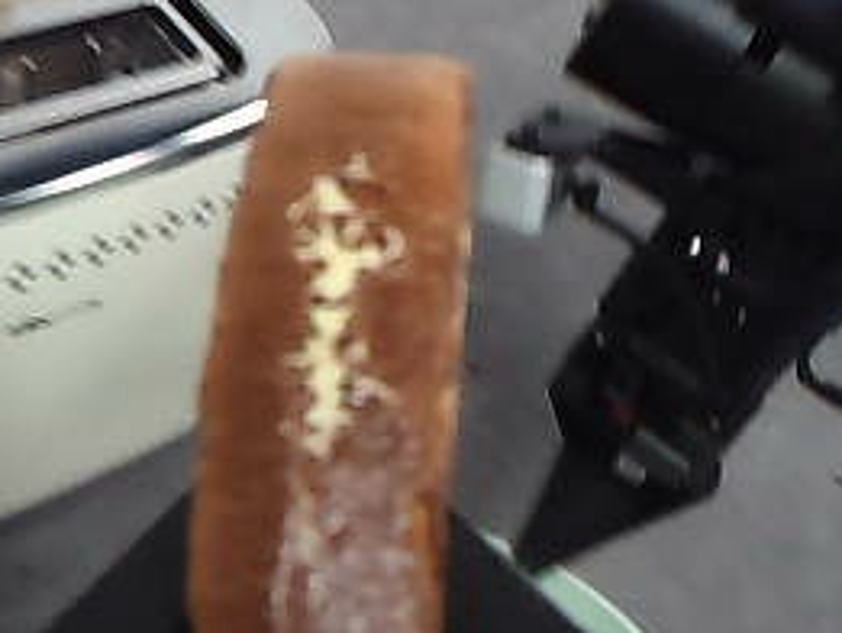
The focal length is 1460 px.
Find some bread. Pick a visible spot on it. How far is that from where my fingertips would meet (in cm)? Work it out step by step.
Where the fingertips would meet: at (307, 501), depth ≈ 13.3 cm
Bread: at (333, 495), depth ≈ 8.8 cm
Forward = object depth − fingertip depth = 8.8 − 13.3 = -4.5 cm
Right of the fingertips ≈ 0.2 cm
Down from the fingertips ≈ -0.9 cm
Straight-line distance = √(forward² + right² + down²) = √((-4.5)² + 0.2² + (-0.9)²) = 4.6 cm
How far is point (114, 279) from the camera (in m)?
0.472
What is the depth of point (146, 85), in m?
0.467
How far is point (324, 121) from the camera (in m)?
0.097
